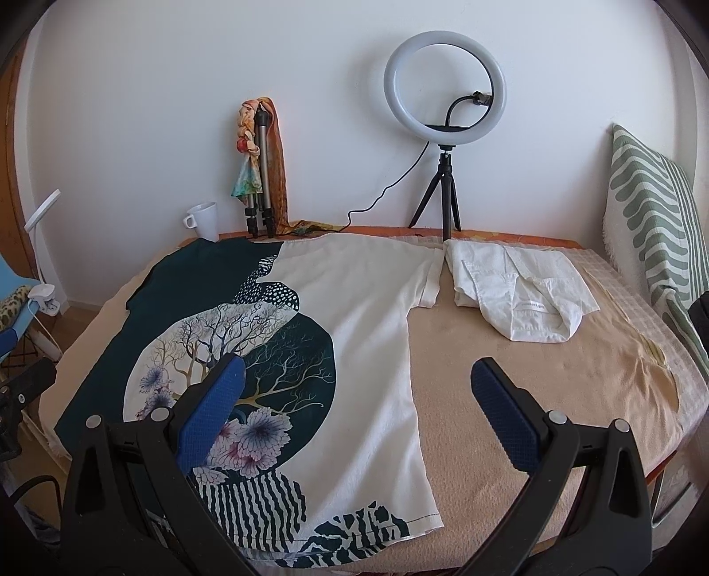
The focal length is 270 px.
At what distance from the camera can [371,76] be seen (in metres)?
0.480

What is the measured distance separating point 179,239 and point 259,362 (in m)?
0.640

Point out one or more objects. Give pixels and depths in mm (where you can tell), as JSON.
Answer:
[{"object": "green-striped cushion", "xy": [647, 213]}, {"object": "small tripod", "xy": [446, 181], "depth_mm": 540}, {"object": "T-shirt", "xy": [368, 310], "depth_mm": 370}, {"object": "beige bed cover", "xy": [532, 377], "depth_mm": 255}, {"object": "folded white garment", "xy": [519, 293], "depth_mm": 357}]

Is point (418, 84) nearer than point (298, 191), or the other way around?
point (418, 84)

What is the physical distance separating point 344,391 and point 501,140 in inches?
25.25

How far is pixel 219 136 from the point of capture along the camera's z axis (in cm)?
55.3

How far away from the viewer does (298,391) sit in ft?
0.854

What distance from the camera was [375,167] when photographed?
597 millimetres

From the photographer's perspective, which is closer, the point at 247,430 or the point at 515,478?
the point at 515,478

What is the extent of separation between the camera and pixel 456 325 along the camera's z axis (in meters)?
0.342

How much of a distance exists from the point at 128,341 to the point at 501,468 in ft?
1.675

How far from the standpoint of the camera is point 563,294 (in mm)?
335

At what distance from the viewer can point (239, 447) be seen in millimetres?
200

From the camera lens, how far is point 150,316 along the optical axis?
361 mm

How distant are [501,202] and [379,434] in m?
0.636

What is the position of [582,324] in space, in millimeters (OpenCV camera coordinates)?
(349, 72, 310)

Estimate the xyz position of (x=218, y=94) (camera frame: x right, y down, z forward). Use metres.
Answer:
(-0.336, -0.450, 0.494)

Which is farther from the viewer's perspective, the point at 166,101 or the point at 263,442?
the point at 166,101
